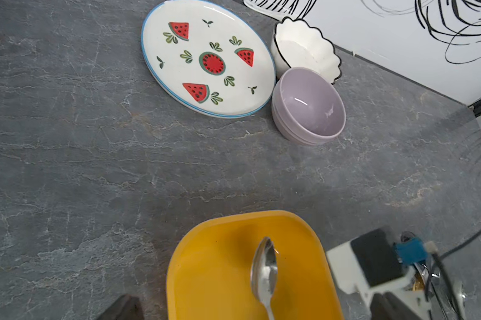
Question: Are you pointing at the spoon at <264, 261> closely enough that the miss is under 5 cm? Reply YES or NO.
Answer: NO

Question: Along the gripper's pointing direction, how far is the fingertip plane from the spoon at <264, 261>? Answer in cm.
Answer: 11.9 cm

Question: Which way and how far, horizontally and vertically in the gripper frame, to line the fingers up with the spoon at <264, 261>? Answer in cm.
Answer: right 0.8 cm, then down 11.2 cm

